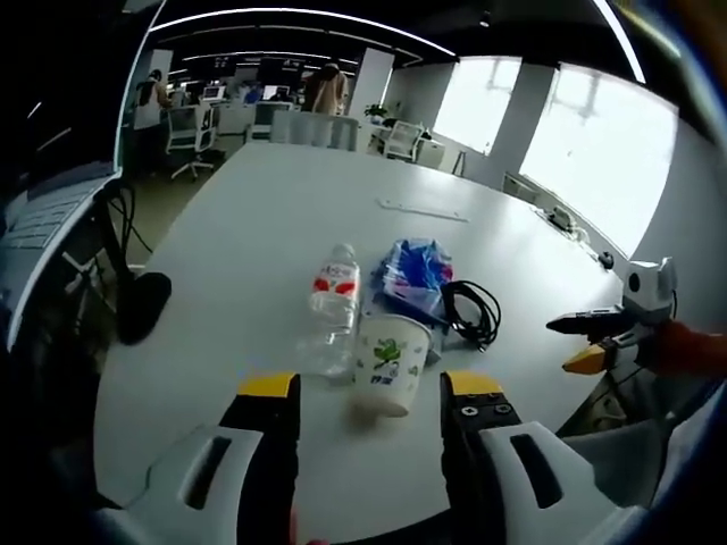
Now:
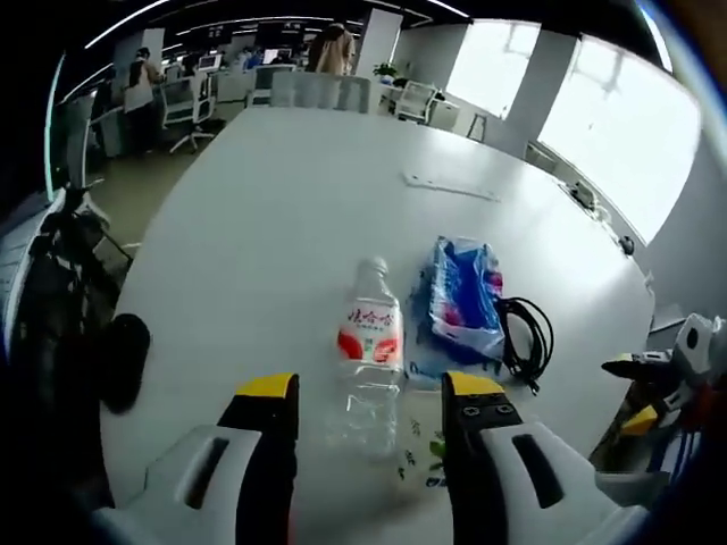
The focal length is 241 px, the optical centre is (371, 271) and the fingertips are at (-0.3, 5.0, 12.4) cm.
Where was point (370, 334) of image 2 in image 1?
[335, 278]
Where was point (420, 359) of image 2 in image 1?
[375, 310]
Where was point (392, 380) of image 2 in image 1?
[349, 313]
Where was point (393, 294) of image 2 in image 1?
[356, 263]
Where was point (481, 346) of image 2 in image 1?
[427, 307]
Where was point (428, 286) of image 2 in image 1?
[384, 266]
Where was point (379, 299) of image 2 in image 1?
[345, 263]
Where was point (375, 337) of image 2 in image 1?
[338, 280]
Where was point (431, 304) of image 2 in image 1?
[384, 275]
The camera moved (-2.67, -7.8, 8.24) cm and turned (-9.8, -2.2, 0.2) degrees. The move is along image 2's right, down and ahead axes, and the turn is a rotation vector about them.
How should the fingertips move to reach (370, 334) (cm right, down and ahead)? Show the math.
Same point in image 1: (335, 278)
Lens distortion: small
With the camera's turn undone = (335, 278) rotated by (9.8, 2.2, -0.2) degrees = (344, 237)
Parallax in y = 237 − 334 = -97 px
Pixels from centre = 237 − 271 = -34 px
Depth = (focal length × move down − pixels from centre × move ahead) / parallax = (241 × (-7.8) − (-34) × 8.24) / (-97) = (-1879.8 − (-280.16)) / (-97) = -1599.64 / (-97) = 16.5 cm
Right of the camera = (x − centre x) × depth / focal length = (370 − 371) × 16.5 / 241 = -0.1 cm
Down from the camera = (y − centre y) × depth / focal length = (334 − 271) × 16.5 / 241 = 4.3 cm
From the fingertips = (right, down, depth) − fingertips = (-0.1, 4.3, 16.5) − (-0.3, 5.0, 12.4) = (0.2, -0.7, 4.1) cm
Would closing now pinch that exact spot? no
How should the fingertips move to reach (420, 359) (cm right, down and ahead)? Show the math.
Same point in image 1: (375, 310)
Lens distortion: small
With the camera's turn undone = (375, 310) rotated by (9.8, 2.2, -0.2) degrees = (384, 268)
Parallax in y = 268 − 359 = -91 px
Pixels from centre = 268 − 271 = -3 px
Depth = (focal length × move down − pixels from centre × move ahead) / parallax = (241 × (-7.8) − (-3) × 8.24) / (-91) = (-1879.8 − (-24.72)) / (-91) = -1855.08 / (-91) = 20.4 cm
Right of the camera ≈ 4.5 cm
Down from the camera ≈ 8.0 cm
From the fingertips = (right, down, depth) − fingertips = (4.5, 8.0, 20.4) − (-0.3, 5.0, 12.4) = (4.8, 3.0, 8.0) cm
Would closing now pinch that exact spot? no
